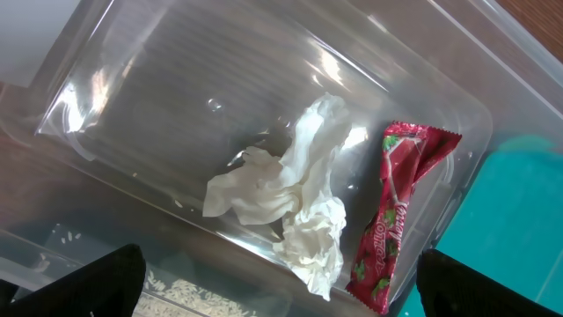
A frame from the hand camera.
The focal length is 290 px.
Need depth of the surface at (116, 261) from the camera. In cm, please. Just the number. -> 8.1
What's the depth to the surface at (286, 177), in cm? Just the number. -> 15.8
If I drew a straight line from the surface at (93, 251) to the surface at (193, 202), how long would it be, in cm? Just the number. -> 7.6
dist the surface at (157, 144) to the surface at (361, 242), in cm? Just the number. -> 16.1
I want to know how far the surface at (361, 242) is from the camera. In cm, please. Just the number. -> 20.7
